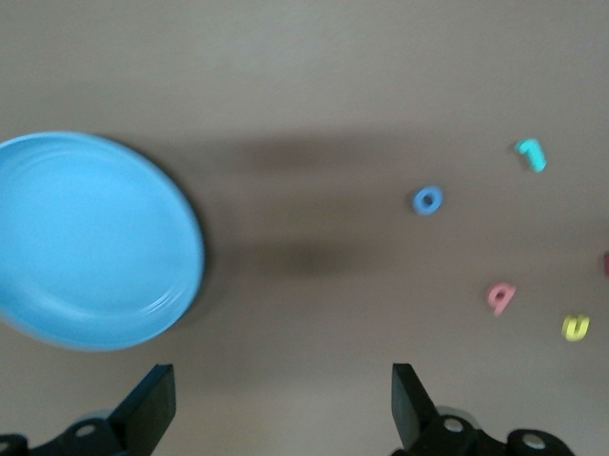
> Is 40 centimetres more than the distance from the fingertips to the blue plate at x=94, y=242? Return a boolean.
true
